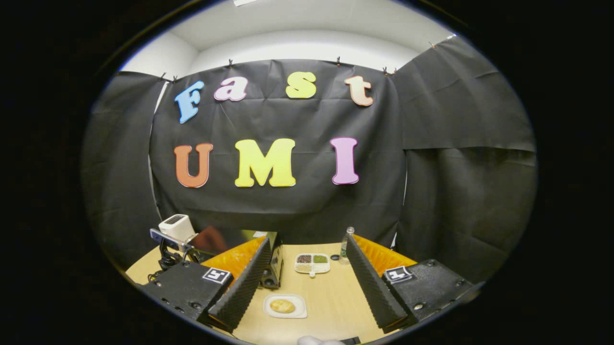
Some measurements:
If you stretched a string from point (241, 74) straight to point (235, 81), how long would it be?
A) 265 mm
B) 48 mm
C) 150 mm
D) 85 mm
D
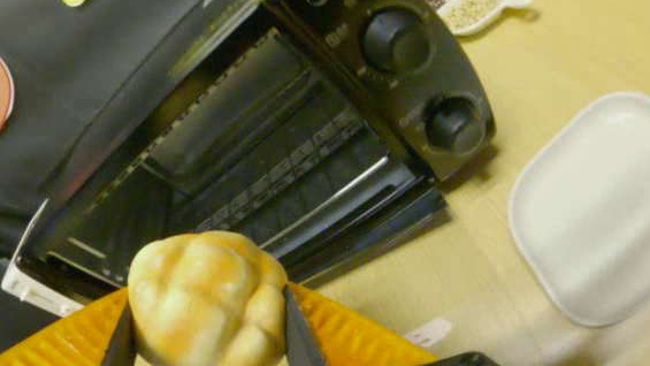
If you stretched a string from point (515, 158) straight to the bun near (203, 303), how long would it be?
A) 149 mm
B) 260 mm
B
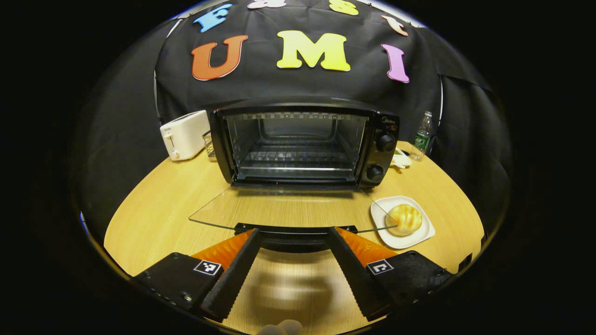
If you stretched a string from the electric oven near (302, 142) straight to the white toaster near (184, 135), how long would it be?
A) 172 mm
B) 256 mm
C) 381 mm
C
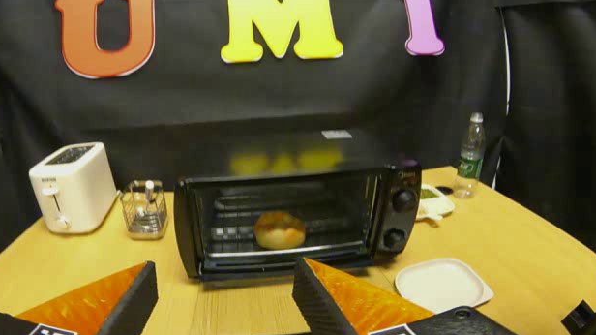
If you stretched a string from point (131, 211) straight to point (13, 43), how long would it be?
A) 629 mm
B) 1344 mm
A
